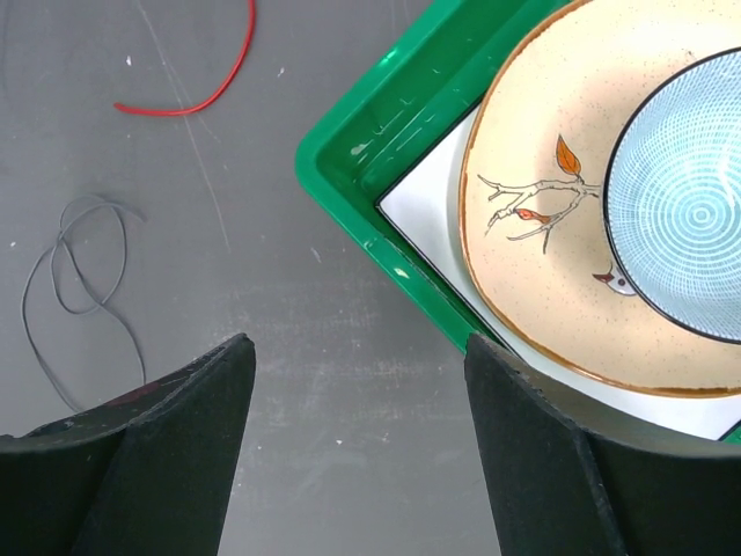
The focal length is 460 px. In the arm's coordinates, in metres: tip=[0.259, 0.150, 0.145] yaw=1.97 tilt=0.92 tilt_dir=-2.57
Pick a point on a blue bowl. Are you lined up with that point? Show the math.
Blue bowl: pixel (673, 182)
Going straight down, the gripper lands at: (408, 321)
Offset right in the picture ≈ 0.128 m
Offset up in the picture ≈ 0.069 m
Picture right, in the arm's axes = (cos(yaw), sin(yaw)) = (cos(1.97), sin(1.97)) = (-0.389, 0.921)
Picture up, in the arm's axes = (-sin(yaw), cos(yaw)) = (-0.921, -0.389)
Move = offset right * picture right + offset up * picture up = 0.128 * (-0.389, 0.921) + 0.069 * (-0.921, -0.389) = (-0.113, 0.091) m
New position = tip + move = (0.259, 0.150) + (-0.113, 0.091) = (0.146, 0.241) m
Length of the move = sqrt((-0.113)^2 + 0.091^2) = 0.145 m
Lined up (within 0.02 m)? 0.145 >= 0.02, so no
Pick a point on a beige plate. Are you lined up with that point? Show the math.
Beige plate: pixel (559, 103)
Going straight down, the gripper lands at: (408, 321)
Offset right in the picture ≈ 0.082 m
Offset up in the picture ≈ 0.115 m
Picture right, in the arm's axes = (cos(yaw), sin(yaw)) = (cos(1.97), sin(1.97)) = (-0.389, 0.921)
Picture up, in the arm's axes = (-sin(yaw), cos(yaw)) = (-0.921, -0.389)
Move = offset right * picture right + offset up * picture up = 0.082 * (-0.389, 0.921) + 0.115 * (-0.921, -0.389) = (-0.138, 0.031) m
New position = tip + move = (0.259, 0.150) + (-0.138, 0.031) = (0.121, 0.181) m
Length of the move = sqrt((-0.138)^2 + 0.031^2) = 0.141 m
Lined up (within 0.02 m)? 0.141 >= 0.02, so no
